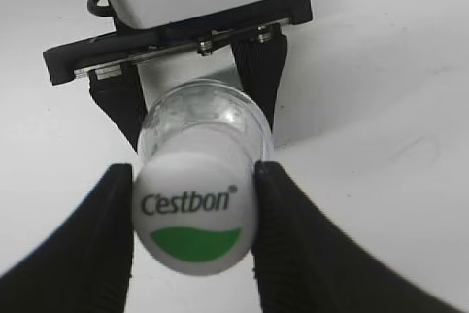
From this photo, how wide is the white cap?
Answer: 0.028 meters.
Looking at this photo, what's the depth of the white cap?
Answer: 0.107 meters.
